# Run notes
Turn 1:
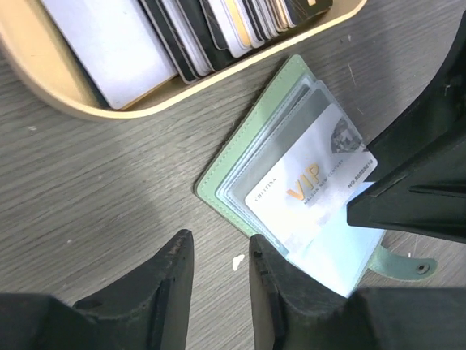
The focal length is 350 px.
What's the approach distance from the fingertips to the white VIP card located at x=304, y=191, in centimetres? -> 7.1 cm.
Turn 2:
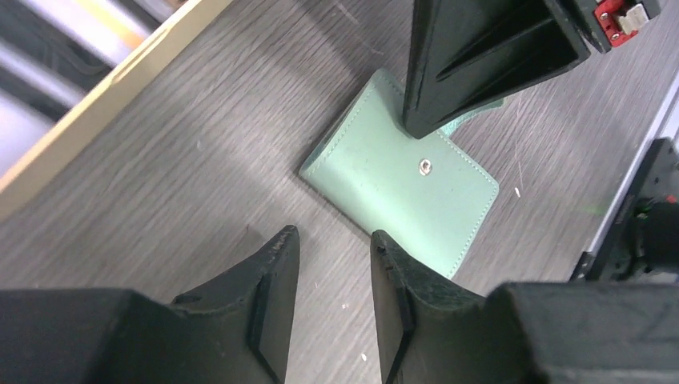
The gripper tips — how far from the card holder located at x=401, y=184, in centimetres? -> 5.5 cm.
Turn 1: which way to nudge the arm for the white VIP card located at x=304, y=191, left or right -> Right.
